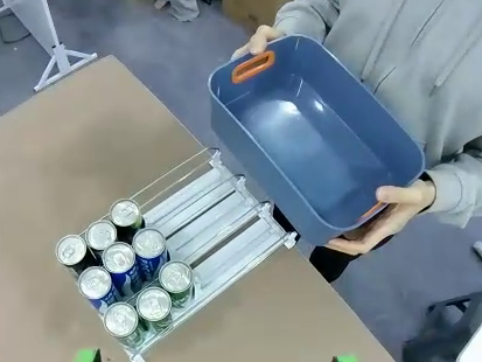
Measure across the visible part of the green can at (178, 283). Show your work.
Real size ≈ 5.1 cm
Opposite edges: (160, 283), (194, 283)
Size in pixels = 194 - 160 = 34 px
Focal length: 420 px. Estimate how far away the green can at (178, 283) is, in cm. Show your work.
Distance from the camera = focal length × real size / size in pixels = 420 × 5.1 / 34 = 63.0 cm
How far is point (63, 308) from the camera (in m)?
0.743
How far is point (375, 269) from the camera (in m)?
1.784
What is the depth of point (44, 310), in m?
0.740
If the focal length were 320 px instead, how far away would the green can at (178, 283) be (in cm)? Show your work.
Distance from the camera = focal length × real size / size in pixels = 320 × 5.1 / 34 = 48.0 cm
